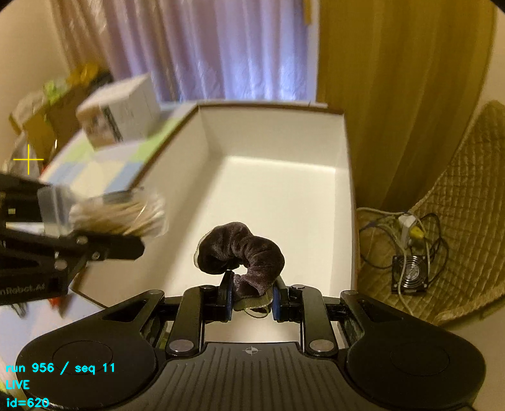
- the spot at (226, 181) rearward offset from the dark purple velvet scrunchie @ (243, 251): 11 inches
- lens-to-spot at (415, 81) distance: 18 inches
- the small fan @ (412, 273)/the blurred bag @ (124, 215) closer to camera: the blurred bag
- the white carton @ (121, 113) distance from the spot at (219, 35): 43 inches
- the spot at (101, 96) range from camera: 19 inches
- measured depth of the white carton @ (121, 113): 19 inches
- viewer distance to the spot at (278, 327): 10 inches
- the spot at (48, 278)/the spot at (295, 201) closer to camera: the spot at (48, 278)
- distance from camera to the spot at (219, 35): 47 inches
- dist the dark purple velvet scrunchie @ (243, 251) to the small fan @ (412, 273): 25 inches
